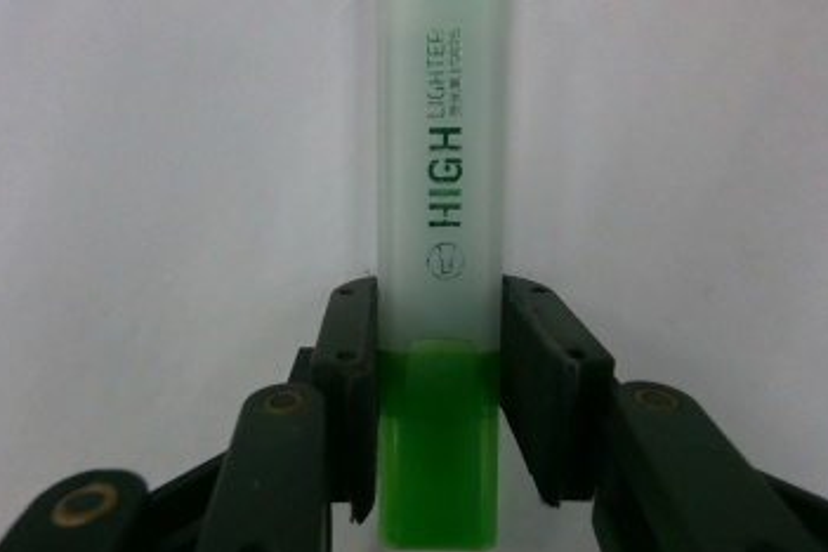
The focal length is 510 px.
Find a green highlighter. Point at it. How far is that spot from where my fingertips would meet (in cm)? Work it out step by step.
Where the fingertips would meet: pixel (439, 317), depth ≈ 11.4 cm
Green highlighter: pixel (442, 36), depth ≈ 8.1 cm
Ahead = object depth - fingertip depth = 8.1 - 11.4 = -3.3 cm
Right of the fingertips ≈ -0.2 cm
Down from the fingertips ≈ -4.7 cm
Total distance = √(ahead² + right² + down²) = √((-3.3)² + (-0.2)² + (-4.7)²) = 5.7 cm
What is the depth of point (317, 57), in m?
0.110
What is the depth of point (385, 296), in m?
0.085
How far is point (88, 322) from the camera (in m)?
0.113
